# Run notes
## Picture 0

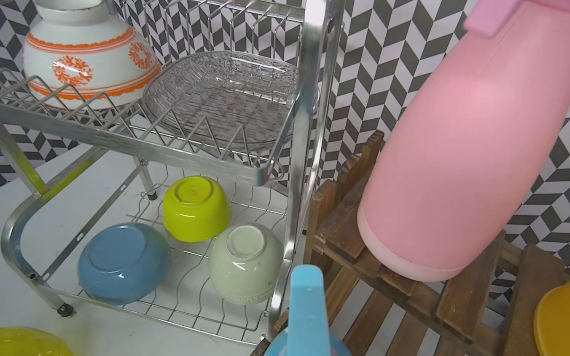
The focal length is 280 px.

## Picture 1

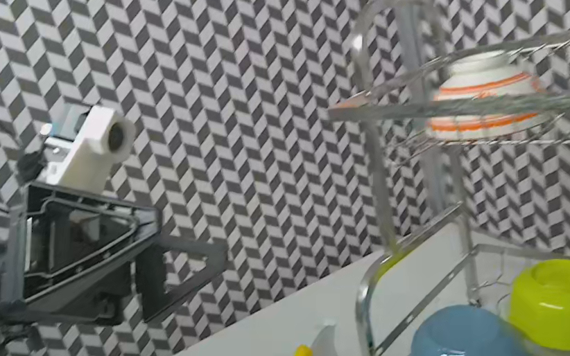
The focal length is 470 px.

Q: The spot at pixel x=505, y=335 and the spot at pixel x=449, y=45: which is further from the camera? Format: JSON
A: {"estimate": "spot at pixel x=449, y=45"}
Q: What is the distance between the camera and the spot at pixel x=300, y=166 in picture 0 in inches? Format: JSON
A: {"estimate_in": 9.9}
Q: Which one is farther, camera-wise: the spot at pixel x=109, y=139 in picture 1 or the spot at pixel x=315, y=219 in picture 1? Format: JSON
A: {"estimate": "spot at pixel x=315, y=219 in picture 1"}
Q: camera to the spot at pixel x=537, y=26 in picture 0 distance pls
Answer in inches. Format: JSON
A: {"estimate_in": 4.6}
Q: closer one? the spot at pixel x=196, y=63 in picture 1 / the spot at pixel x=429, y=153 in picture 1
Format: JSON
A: {"estimate": "spot at pixel x=196, y=63 in picture 1"}
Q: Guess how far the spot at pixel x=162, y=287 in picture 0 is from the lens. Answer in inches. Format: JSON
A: {"estimate_in": 16.9}
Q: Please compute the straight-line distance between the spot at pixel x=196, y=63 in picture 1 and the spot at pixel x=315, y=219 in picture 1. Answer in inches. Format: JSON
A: {"estimate_in": 13.6}
